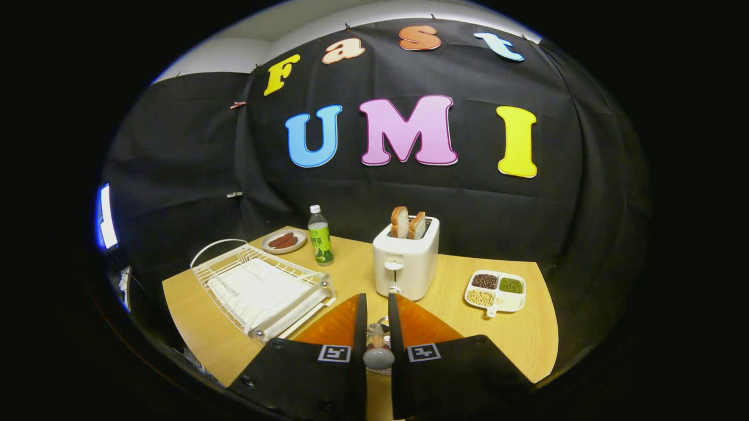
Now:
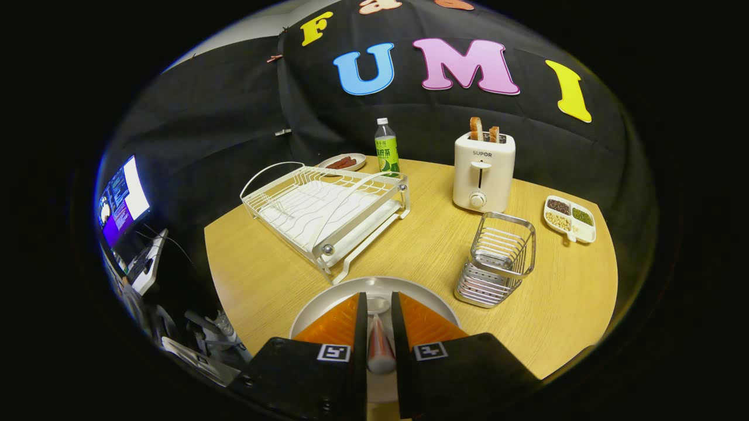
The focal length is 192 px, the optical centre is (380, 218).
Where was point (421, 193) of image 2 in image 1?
[349, 280]
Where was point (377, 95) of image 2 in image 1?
[319, 168]
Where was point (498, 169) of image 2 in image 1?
[411, 268]
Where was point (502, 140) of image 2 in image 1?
[423, 230]
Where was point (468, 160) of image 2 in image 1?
[382, 260]
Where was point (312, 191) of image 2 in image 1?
[254, 269]
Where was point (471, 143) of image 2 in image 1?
[387, 243]
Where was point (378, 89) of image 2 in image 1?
[321, 163]
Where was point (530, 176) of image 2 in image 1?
[462, 247]
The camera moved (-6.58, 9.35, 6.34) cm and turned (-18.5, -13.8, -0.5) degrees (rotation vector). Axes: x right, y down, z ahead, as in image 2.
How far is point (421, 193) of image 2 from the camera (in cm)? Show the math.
Same point in image 1: (349, 280)
Lens distortion: too large to triangulate
Estimated depth ≈ 47.3 cm
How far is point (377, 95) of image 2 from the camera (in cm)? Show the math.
Same point in image 1: (319, 168)
Lens distortion: too large to triangulate
Estimated depth ≈ 62.0 cm
